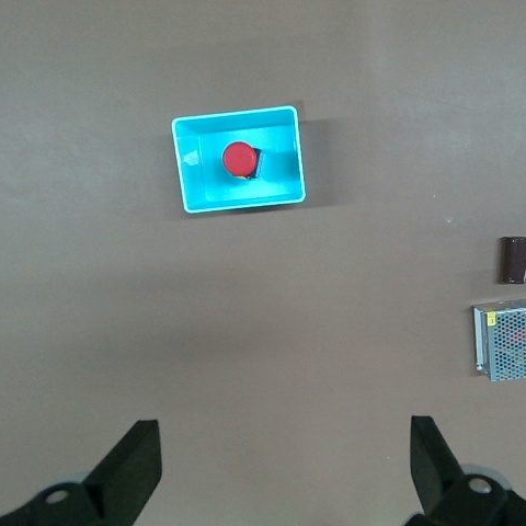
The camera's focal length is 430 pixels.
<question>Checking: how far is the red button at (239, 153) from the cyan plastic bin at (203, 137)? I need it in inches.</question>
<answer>3.9in</answer>
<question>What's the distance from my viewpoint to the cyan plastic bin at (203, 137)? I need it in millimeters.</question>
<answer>548mm</answer>
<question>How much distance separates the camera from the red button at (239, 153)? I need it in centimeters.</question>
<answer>48.1cm</answer>
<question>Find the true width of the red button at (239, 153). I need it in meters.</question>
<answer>0.038m</answer>
